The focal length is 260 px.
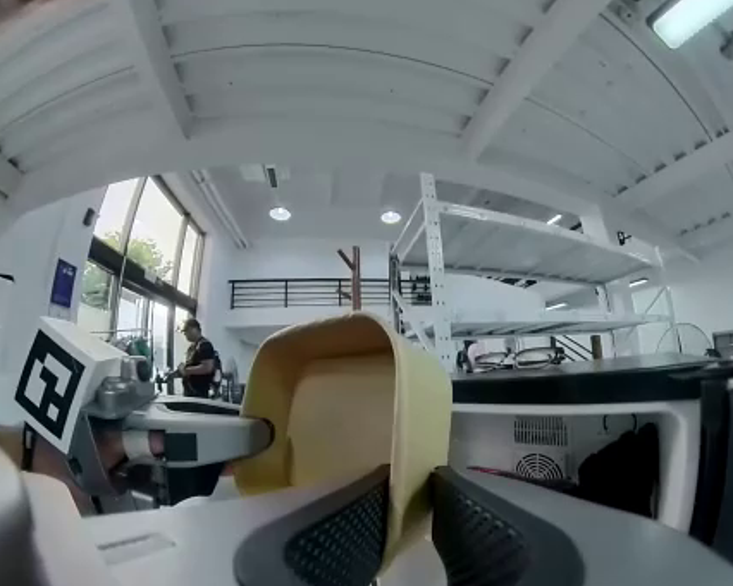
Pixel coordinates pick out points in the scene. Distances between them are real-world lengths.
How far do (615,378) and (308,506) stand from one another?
18.3cm

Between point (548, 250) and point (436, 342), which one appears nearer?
point (436, 342)

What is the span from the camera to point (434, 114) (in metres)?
1.623

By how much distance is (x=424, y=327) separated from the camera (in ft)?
3.483

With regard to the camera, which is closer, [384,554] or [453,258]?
[384,554]

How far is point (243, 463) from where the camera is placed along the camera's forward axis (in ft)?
0.538

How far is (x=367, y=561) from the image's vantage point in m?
0.065

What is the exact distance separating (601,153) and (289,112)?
7.933ft

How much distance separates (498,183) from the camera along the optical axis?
6.058 feet

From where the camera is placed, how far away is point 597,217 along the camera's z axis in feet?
6.119

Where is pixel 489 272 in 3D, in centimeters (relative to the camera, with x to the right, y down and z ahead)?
(81.7, -16.0, 163.1)

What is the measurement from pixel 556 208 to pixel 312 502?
2.733 meters

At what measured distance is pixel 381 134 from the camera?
1713 millimetres

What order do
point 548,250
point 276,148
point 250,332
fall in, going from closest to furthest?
point 548,250 < point 276,148 < point 250,332

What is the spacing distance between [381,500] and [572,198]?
2.746 meters

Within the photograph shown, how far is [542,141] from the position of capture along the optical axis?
1662 mm

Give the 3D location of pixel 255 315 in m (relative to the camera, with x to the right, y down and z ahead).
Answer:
(-2.884, 0.517, 6.716)
